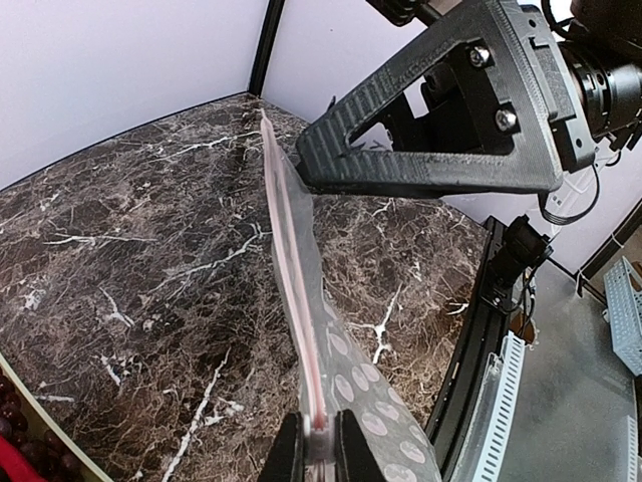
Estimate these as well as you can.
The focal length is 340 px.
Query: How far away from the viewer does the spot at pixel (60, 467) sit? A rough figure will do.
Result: 20 centimeters
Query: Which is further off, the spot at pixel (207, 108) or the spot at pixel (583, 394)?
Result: the spot at pixel (207, 108)
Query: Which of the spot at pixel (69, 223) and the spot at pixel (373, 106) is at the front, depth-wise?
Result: the spot at pixel (373, 106)
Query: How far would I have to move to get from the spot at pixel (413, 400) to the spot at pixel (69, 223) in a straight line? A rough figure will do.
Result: 52 centimeters
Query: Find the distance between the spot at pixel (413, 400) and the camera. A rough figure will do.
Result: 38 centimeters
